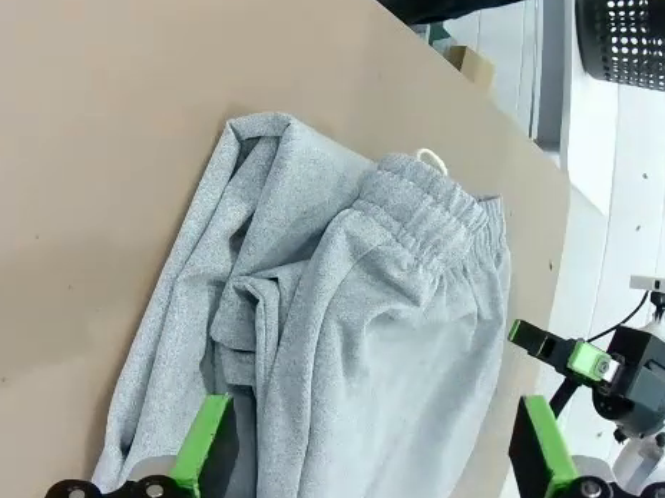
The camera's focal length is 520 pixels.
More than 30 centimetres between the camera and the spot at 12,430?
no
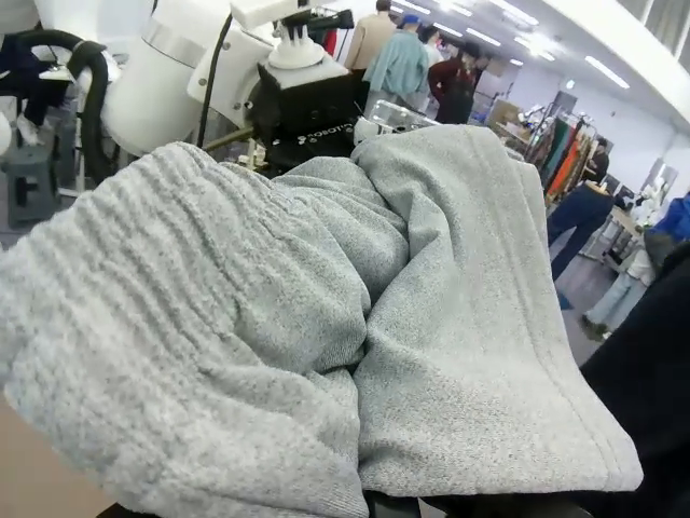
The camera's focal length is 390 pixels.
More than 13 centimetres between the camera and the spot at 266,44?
yes
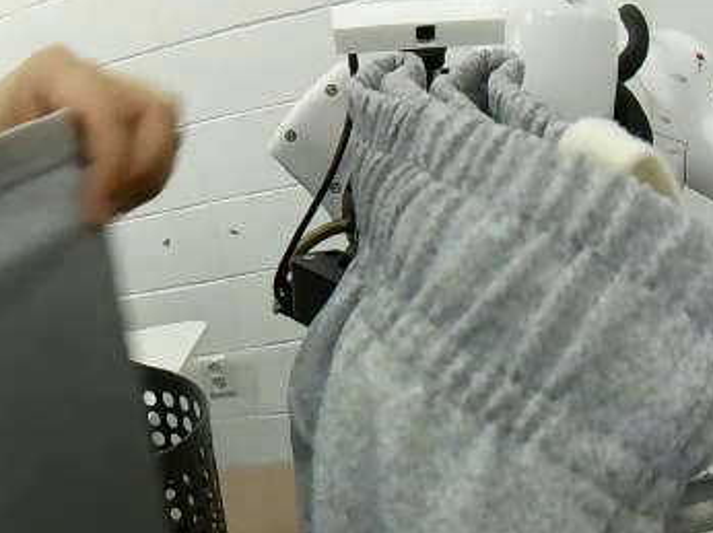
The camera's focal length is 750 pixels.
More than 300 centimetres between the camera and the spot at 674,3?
no
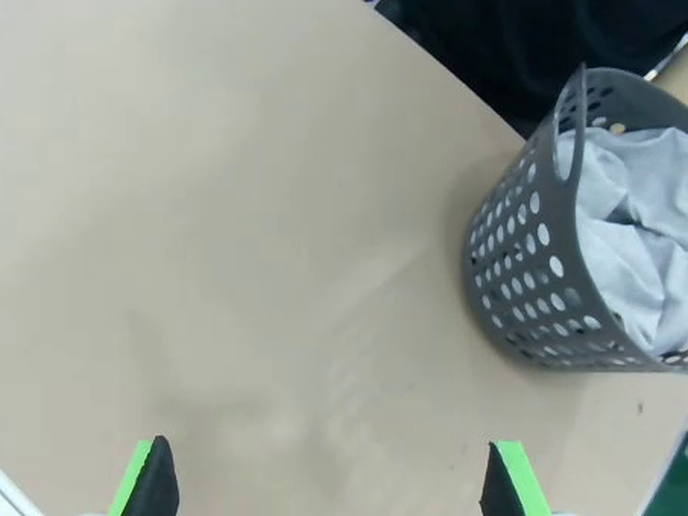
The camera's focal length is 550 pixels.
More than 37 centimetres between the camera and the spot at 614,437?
yes
